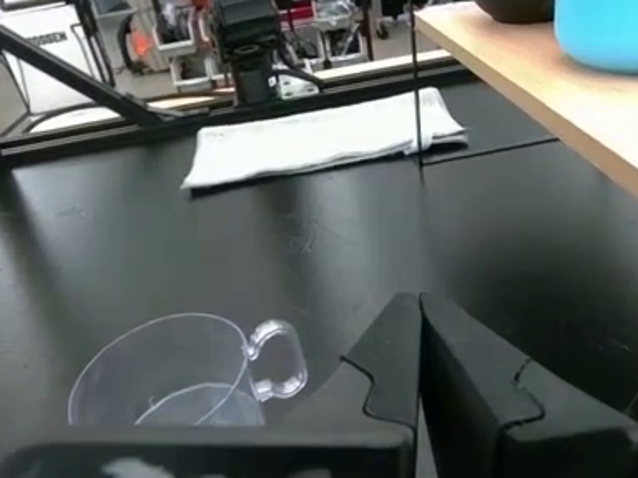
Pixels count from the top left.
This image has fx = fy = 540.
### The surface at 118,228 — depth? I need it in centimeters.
53.2 cm

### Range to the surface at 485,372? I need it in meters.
0.069 m

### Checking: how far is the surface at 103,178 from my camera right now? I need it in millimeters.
641 mm

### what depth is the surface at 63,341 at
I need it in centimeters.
40.0 cm

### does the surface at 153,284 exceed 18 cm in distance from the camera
Yes

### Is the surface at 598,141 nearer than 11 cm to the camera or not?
No

